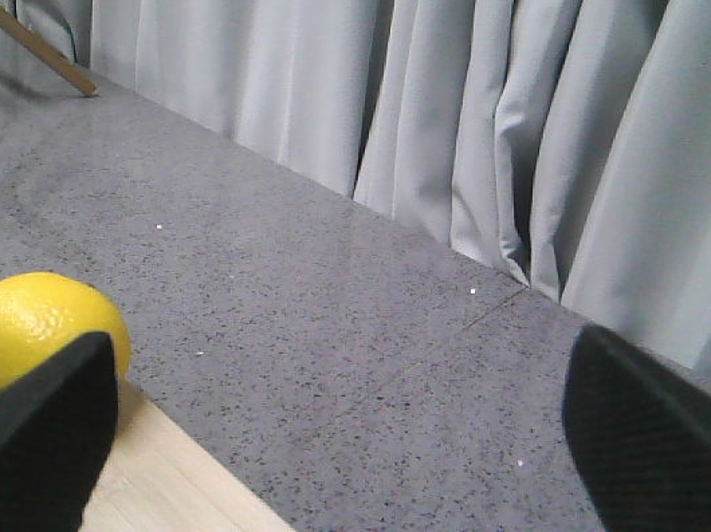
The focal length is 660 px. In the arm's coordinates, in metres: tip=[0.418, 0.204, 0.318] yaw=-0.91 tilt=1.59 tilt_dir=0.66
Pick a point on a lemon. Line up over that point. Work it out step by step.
Lemon: at (43, 323)
Going straight down, the gripper lands: below the image
Offset right in the image: about -0.124 m
Offset up in the image: about 0.162 m
Image right, in the arm's axes = (cos(yaw), sin(yaw)) = (cos(-0.91), sin(-0.91)) = (0.614, -0.790)
Image up, in the arm's axes = (-sin(yaw), cos(yaw)) = (0.790, 0.614)
Move = offset right * image right + offset up * image up = -0.124 * (0.614, -0.790) + 0.162 * (0.790, 0.614) = (0.052, 0.197) m
Target = tip + move = (0.418, 0.204) + (0.052, 0.197) = (0.470, 0.401) m
Length of the move = sqrt(0.052^2 + 0.197^2) = 0.204 m
Lined up already (within 0.02 m)? 0.204 >= 0.02, so no
